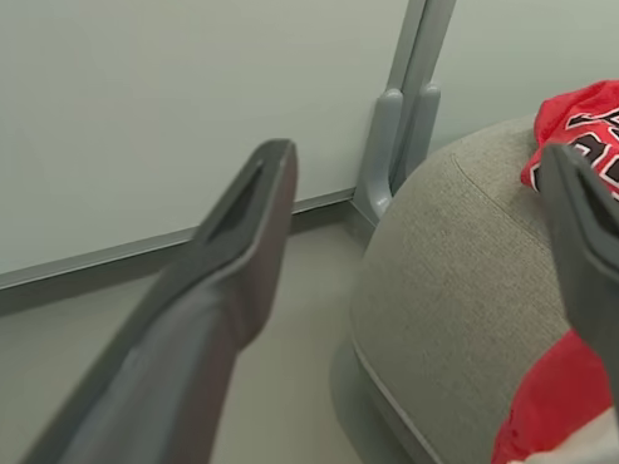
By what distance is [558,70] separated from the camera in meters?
0.94

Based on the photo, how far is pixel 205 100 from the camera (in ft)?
2.09

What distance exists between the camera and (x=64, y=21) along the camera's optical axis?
0.51 metres

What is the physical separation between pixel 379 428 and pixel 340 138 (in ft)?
1.12

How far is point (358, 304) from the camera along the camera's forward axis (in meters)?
0.59

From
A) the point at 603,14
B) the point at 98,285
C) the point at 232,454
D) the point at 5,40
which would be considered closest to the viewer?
the point at 5,40

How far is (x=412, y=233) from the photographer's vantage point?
51.0cm

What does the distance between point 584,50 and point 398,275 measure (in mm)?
669

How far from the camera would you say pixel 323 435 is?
661 mm

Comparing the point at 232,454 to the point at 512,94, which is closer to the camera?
the point at 232,454

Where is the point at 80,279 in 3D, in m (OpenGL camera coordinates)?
(-0.259, -0.050, -0.766)

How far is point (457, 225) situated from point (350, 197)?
408 millimetres

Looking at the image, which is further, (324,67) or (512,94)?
(512,94)

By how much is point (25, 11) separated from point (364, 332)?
0.39m

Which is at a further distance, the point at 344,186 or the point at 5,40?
the point at 344,186

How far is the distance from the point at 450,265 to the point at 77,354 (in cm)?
41.3

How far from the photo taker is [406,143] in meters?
0.85

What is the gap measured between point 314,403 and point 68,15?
448 mm

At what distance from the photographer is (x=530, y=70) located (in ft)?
2.98

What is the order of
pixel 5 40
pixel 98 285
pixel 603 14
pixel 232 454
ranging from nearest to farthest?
1. pixel 5 40
2. pixel 232 454
3. pixel 98 285
4. pixel 603 14

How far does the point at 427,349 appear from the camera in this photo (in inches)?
19.80

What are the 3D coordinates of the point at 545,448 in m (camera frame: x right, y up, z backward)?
(0.081, -0.074, -0.213)

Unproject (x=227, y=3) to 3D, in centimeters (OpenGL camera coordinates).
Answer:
(-7.9, 21.9, -57.7)
